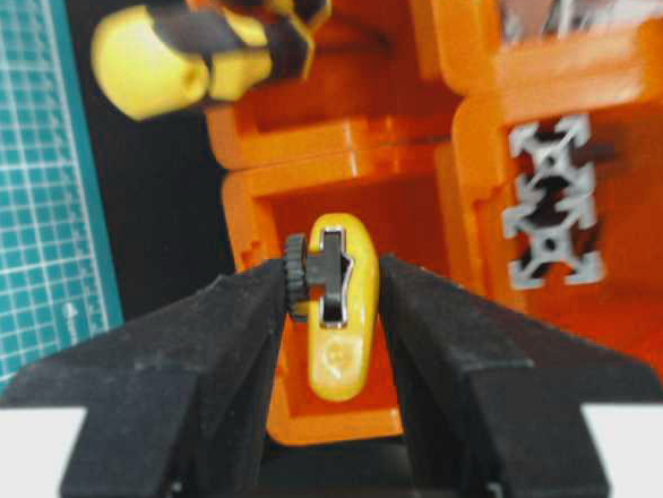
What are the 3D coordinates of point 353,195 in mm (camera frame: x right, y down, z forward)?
(11, -27, 367)

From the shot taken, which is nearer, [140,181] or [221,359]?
[221,359]

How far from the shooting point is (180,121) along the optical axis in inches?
17.16

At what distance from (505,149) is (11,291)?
0.255 metres

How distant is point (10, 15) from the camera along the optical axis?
1.186ft

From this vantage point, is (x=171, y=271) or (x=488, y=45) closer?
(x=488, y=45)

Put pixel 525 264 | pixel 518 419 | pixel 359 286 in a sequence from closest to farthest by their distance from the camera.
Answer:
1. pixel 518 419
2. pixel 359 286
3. pixel 525 264

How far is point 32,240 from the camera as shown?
36.2 centimetres

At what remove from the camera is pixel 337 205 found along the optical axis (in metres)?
0.356

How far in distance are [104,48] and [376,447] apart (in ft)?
1.073

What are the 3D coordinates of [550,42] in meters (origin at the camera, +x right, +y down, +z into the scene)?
(0.061, -0.057, 0.205)

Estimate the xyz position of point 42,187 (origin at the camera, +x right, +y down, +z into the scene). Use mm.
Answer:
(-146, -31, 368)

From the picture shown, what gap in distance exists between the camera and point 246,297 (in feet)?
0.392

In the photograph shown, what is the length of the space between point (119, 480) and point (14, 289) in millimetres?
314

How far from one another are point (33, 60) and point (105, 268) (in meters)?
0.113

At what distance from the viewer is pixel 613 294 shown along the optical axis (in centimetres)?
36.7

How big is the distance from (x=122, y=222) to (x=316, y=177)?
178mm

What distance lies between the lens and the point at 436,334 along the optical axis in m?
0.104

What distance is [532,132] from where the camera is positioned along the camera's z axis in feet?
0.678

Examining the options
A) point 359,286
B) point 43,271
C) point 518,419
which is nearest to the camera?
point 518,419

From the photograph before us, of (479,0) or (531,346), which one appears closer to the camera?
(531,346)

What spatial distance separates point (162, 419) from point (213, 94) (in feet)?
0.503

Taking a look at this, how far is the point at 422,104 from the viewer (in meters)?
0.399
